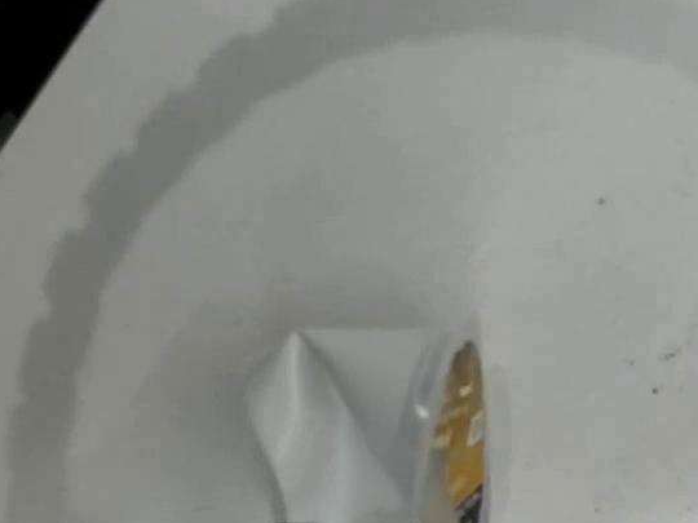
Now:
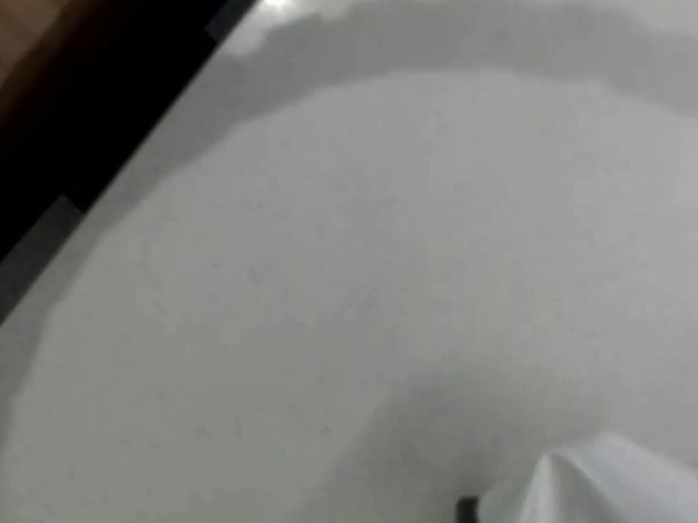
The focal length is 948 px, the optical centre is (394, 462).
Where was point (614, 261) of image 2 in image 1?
[486, 161]
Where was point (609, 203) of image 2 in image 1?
[480, 108]
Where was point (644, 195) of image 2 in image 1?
[511, 100]
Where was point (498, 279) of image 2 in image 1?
[384, 181]
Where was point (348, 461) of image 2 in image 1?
[260, 350]
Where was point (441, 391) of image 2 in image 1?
[339, 285]
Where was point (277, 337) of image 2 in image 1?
[191, 241]
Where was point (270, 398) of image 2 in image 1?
[189, 296]
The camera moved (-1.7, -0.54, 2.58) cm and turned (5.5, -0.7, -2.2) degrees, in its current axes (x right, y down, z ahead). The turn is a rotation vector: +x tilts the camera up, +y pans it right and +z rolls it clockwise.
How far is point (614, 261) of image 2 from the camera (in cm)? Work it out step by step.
In image 1: (486, 161)
Lens distortion: small
Without the rotation = (486, 161) rotated by (-5.5, 0.7, 2.2) degrees = (505, 262)
Shift in x = 505 - 614 = -109 px
Pixels from centre = 505 - 394 = 111 px
Depth = (focal length · move right - pixels from centre · move ahead) / shift = (948 · (-1.7) - 111 · 2.58) / (-109) = (-1611.6 - 286.38) / (-109) = -1897.98 / (-109) = 17.4 cm
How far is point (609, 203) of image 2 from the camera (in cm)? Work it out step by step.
In image 1: (480, 108)
Lens distortion: small
Without the rotation = (480, 108) rotated by (-5.5, 0.7, 2.2) degrees = (500, 212)
Shift in x = 500 - 609 = -109 px
Pixels from centre = 500 - 394 = 106 px
Depth = (focal length · move right - pixels from centre · move ahead) / shift = (948 · (-1.7) - 106 · 2.58) / (-109) = (-1611.6 - 273.48) / (-109) = -1885.08 / (-109) = 17.3 cm
